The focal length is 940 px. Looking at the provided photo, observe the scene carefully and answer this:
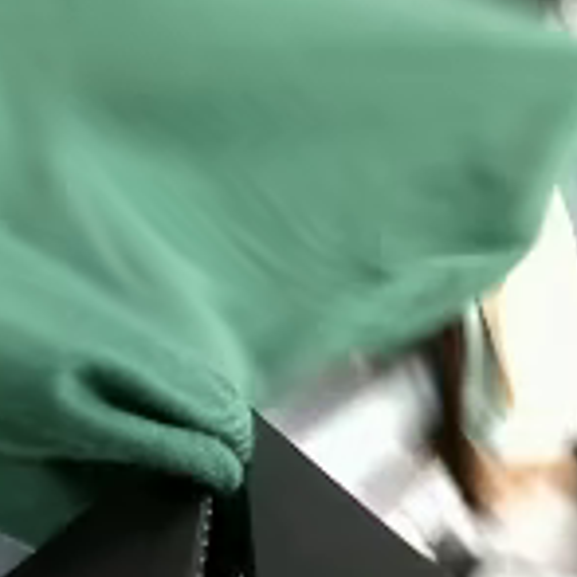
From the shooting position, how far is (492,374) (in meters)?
0.940

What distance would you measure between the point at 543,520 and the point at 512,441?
0.206 metres

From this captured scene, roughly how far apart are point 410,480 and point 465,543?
10.6 cm

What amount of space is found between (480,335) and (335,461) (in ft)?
0.784

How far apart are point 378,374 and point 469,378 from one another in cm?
12.5

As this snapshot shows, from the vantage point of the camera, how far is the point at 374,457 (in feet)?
2.753

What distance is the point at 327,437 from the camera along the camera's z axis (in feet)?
2.545

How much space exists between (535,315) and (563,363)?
0.058m

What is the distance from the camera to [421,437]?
3.029 feet

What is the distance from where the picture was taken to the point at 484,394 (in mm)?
948

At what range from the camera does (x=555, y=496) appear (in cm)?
114.9

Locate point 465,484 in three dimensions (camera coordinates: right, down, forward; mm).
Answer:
(179, 200, 972)

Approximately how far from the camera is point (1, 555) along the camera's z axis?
48.5cm

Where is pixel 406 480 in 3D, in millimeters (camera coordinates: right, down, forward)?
(109, 178, 880)

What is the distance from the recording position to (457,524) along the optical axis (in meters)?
0.923

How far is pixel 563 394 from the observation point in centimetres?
97.4

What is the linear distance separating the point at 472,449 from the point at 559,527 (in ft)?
0.978

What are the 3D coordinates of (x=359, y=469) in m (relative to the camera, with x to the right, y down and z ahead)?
(0.060, 0.155, 0.812)
